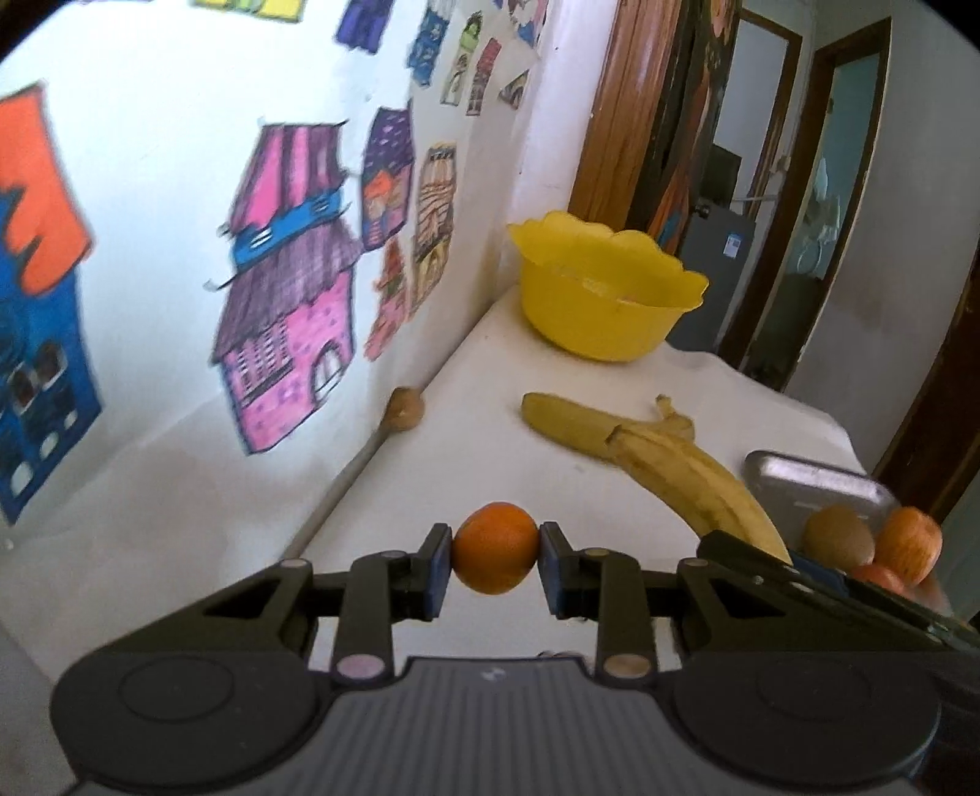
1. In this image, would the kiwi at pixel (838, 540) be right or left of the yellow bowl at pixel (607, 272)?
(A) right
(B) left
A
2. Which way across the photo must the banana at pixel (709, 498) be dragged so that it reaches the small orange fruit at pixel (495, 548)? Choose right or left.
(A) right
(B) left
B
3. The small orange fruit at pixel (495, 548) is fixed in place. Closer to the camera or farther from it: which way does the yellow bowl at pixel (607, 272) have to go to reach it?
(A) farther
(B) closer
B
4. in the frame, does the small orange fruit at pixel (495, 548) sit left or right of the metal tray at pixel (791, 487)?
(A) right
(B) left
B
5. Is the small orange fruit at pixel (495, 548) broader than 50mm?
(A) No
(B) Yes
A
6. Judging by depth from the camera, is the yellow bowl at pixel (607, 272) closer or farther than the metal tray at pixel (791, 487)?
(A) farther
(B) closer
A
